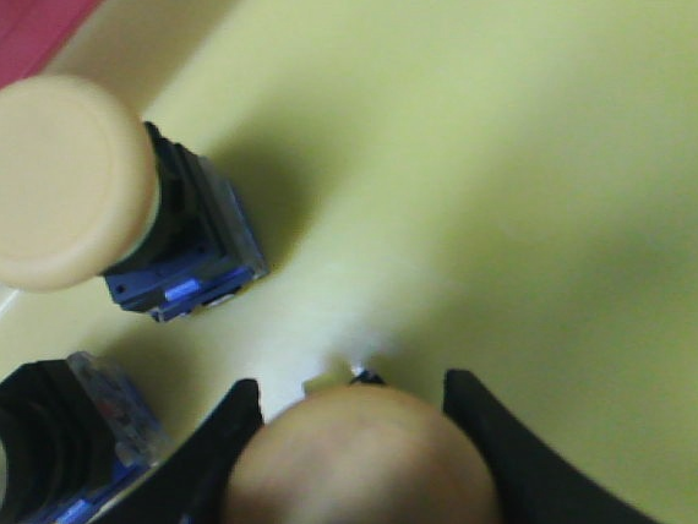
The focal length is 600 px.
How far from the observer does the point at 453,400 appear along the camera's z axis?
10.2 cm

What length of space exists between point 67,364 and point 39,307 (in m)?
0.04

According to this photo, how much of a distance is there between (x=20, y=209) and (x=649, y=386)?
0.15 m

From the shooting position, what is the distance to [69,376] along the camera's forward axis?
0.15 m

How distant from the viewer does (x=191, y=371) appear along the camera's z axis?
0.568 ft

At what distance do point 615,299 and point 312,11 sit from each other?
0.393ft

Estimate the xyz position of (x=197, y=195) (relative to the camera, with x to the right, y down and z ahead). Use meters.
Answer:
(-0.035, -0.015, 0.139)

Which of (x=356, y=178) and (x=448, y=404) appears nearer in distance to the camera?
(x=448, y=404)

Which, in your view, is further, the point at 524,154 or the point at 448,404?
the point at 524,154

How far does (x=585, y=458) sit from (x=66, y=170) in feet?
0.44

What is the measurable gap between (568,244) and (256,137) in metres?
0.09

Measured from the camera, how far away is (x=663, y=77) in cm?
16.4

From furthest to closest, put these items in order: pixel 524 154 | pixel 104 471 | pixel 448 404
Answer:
pixel 524 154
pixel 104 471
pixel 448 404

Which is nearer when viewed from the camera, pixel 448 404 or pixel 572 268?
pixel 448 404

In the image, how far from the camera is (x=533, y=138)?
0.17 m

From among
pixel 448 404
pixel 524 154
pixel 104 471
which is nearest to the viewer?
pixel 448 404

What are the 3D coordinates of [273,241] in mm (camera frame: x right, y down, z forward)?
(-22, -6, 175)

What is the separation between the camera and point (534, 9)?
172 mm

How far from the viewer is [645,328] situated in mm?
155

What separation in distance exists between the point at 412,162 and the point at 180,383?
9.2cm

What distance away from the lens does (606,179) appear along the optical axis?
162 mm

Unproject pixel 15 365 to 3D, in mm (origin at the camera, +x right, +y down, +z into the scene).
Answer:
(-100, 31, 182)

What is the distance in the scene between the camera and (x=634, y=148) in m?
0.16
